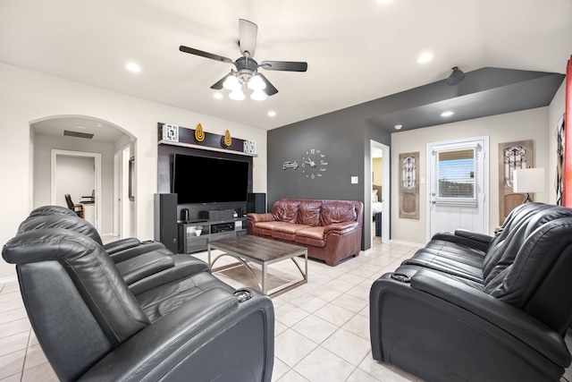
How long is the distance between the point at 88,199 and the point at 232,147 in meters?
5.22

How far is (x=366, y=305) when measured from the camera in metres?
2.38

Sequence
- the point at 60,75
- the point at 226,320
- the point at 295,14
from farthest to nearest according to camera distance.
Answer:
the point at 60,75 → the point at 295,14 → the point at 226,320

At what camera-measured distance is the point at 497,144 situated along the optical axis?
3881 mm

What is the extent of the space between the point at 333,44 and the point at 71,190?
878 cm

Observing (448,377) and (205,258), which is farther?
(205,258)

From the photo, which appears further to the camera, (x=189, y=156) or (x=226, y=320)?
(x=189, y=156)

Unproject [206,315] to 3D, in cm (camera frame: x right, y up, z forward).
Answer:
(-32, -51, 95)

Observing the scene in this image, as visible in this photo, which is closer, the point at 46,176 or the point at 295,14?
the point at 295,14

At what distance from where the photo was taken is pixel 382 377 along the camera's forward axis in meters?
1.49

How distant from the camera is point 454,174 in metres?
4.34

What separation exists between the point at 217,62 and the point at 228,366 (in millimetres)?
3068

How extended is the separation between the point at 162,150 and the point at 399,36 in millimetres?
4031

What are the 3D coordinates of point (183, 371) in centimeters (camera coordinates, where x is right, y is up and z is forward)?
(-39, -69, 88)

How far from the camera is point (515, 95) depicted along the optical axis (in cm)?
312

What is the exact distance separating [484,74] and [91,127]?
696 centimetres

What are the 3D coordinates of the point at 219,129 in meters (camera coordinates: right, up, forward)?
(-1.47, 1.36, 5.12)

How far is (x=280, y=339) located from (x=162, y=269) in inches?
42.5

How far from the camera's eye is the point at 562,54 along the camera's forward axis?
7.23 ft

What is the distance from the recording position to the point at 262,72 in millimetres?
3170

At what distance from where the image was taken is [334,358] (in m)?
1.65

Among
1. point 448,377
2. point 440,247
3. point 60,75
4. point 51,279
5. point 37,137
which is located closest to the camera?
point 51,279

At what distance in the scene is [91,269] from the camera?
80 cm
